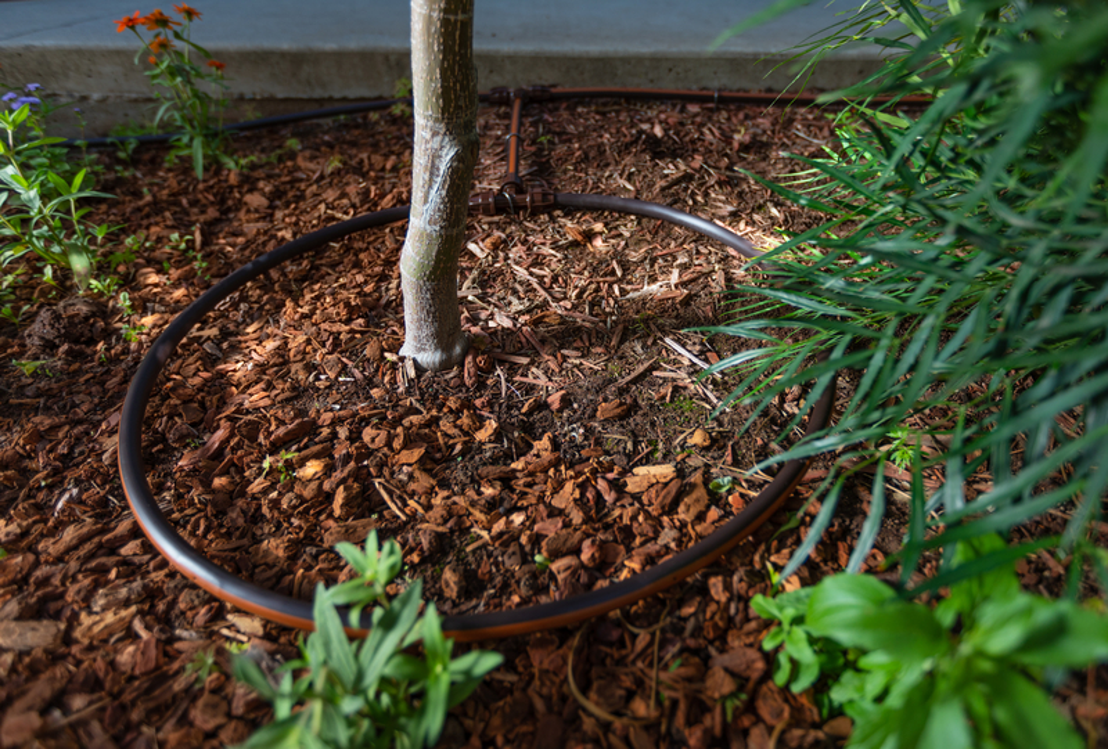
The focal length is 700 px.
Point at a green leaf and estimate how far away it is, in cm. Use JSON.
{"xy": [873, 619], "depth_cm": 43.2}
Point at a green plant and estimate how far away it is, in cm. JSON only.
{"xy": [366, 668], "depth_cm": 49.6}
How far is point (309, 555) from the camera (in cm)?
68.6
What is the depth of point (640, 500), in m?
0.72
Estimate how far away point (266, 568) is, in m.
0.68
